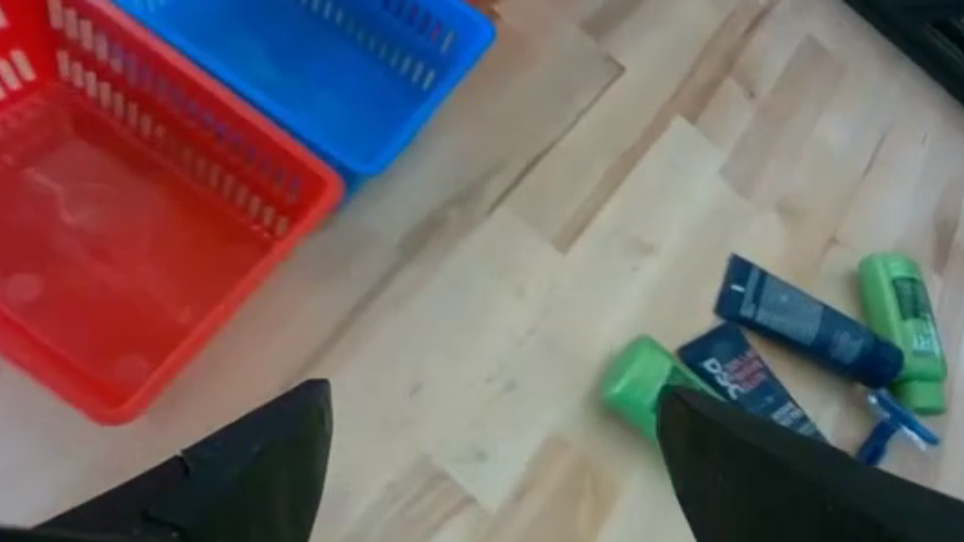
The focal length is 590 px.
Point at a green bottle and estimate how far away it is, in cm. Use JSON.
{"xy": [897, 306], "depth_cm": 35.0}
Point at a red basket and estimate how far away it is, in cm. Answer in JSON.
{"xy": [88, 199], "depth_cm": 24.8}
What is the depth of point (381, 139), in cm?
30.9
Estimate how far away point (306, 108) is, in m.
0.302
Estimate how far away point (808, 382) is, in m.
0.336
